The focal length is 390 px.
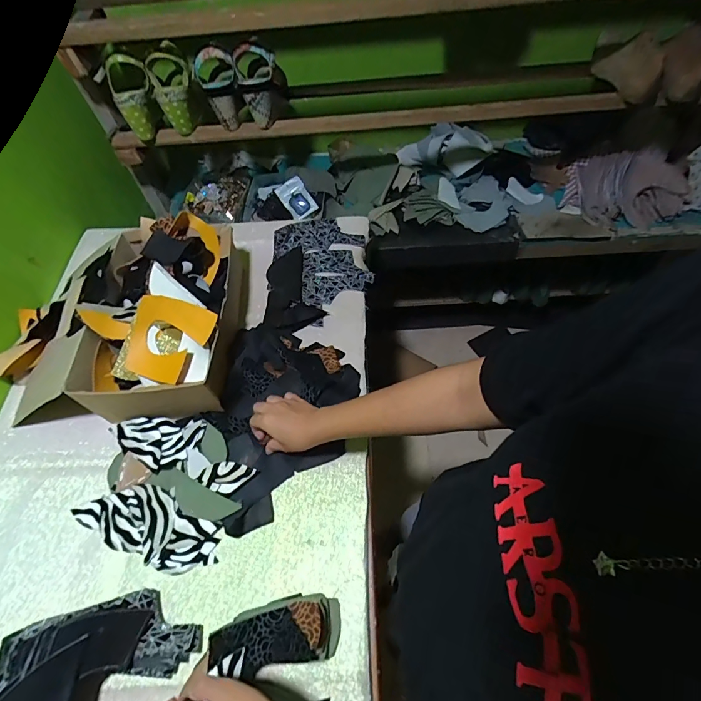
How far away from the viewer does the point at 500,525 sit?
0.678ft

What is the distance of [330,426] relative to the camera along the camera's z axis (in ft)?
1.618

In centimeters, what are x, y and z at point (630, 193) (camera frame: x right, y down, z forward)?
(66.1, -37.1, 92.3)

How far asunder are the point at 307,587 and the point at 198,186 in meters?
0.935

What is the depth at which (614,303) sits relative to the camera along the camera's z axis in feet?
4.216

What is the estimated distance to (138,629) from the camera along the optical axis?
0.456m

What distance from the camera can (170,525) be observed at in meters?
0.529

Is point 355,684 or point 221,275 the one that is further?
point 221,275

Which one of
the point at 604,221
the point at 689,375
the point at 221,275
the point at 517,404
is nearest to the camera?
the point at 689,375

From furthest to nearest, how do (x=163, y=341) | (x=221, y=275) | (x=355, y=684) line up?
(x=221, y=275) → (x=163, y=341) → (x=355, y=684)

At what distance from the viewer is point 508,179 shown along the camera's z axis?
39.87 inches

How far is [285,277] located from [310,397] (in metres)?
0.260

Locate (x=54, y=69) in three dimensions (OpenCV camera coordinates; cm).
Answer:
(-56.4, -53.4, 74.4)

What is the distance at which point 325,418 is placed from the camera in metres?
0.500

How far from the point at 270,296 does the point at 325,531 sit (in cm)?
41.5

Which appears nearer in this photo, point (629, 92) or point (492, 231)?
point (629, 92)

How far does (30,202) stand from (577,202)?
1.166 meters

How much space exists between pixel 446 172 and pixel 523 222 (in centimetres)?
26.9

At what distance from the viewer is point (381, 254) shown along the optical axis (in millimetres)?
974

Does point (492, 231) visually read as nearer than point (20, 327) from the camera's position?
No

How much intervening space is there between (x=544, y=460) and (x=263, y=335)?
1.788 feet

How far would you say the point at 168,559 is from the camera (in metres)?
0.514

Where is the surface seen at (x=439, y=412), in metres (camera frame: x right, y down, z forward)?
(0.093, 0.064, 0.409)
